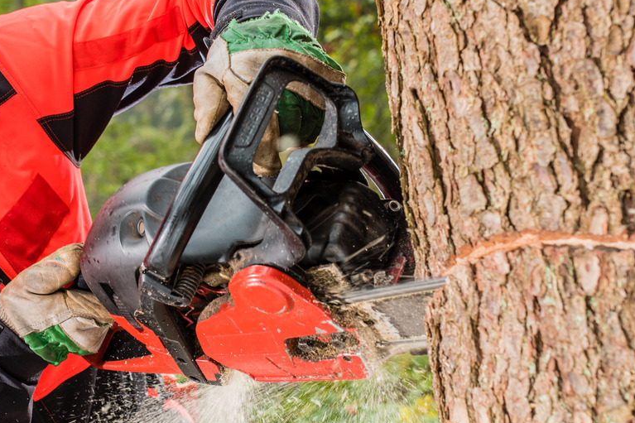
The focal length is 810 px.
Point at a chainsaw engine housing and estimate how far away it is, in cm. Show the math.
Location: (249, 246)
Endpoints: (95, 362), (384, 151)
Apparent size = sqrt((384 - 95)^2 + (362 - 151)^2) = 358 px
Physical size: about 31.2 cm
Distance from the camera = focal length * physical size / apparent size = 810 * 31.2 / 358 = 70.6 cm
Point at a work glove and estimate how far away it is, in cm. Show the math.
Location: (245, 67)
Endpoints: (252, 19), (278, 171)
Apparent size = sqrt((278 - 252)^2 + (171 - 19)^2) = 154 px
Physical size: about 15.0 cm
Distance from the camera = focal length * physical size / apparent size = 810 * 15.0 / 154 = 78.9 cm
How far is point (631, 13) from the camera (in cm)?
52.1
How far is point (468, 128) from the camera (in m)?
0.578
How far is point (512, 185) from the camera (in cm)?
56.2
